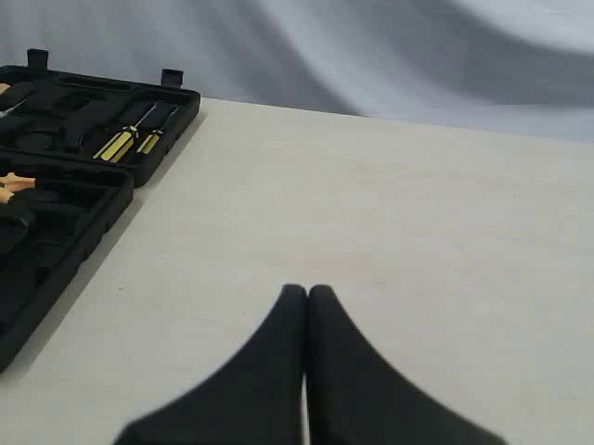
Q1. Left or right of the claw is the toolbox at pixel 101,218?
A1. Left

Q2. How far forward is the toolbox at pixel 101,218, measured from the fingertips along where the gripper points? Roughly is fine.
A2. 25 centimetres

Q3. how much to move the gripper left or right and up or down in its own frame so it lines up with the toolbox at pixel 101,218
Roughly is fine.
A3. 16 centimetres to the left and 7 centimetres down

